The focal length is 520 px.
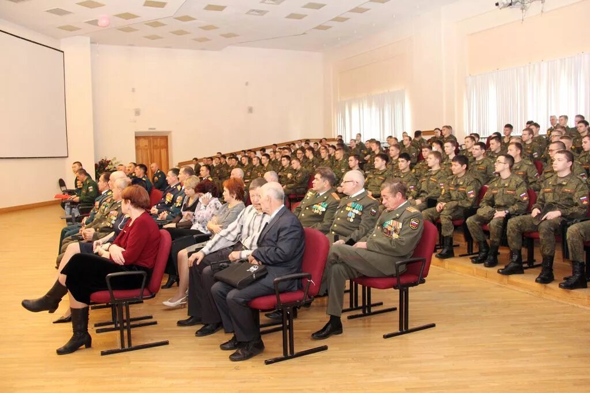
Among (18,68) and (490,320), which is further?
(18,68)

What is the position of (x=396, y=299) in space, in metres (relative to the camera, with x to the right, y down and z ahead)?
(0.92, 0.94, 4.77)

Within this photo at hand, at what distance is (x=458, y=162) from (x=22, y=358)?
15.6ft

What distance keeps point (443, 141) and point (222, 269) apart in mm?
8662

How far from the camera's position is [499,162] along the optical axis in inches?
219

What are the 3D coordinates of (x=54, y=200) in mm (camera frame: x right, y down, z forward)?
(-6630, 103, 14406)

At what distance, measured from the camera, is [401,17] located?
13852 millimetres

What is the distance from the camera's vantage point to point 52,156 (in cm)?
1414

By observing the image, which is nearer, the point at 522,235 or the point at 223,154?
the point at 522,235

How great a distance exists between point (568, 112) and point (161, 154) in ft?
39.6

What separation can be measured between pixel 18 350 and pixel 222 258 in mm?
1583

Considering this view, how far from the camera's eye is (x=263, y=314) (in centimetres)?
449

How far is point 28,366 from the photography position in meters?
3.44

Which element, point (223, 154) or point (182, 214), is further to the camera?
point (223, 154)

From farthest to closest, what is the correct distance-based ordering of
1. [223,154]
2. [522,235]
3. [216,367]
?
[223,154] → [522,235] → [216,367]

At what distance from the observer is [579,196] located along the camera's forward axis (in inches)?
187

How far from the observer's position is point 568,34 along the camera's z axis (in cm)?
994

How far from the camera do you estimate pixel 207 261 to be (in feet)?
13.7

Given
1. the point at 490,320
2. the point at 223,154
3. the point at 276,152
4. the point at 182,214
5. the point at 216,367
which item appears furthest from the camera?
the point at 223,154

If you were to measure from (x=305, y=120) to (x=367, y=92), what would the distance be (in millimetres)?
3271

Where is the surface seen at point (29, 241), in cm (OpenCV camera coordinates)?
(-423, 71, 831)

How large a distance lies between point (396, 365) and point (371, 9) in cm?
1127

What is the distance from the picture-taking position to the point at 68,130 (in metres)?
14.9
